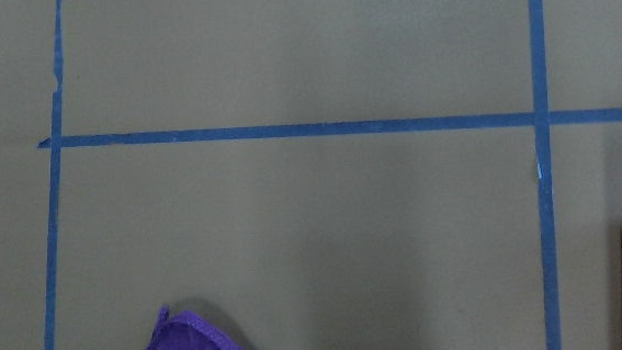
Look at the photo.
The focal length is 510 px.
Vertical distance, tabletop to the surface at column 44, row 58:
0.0 in
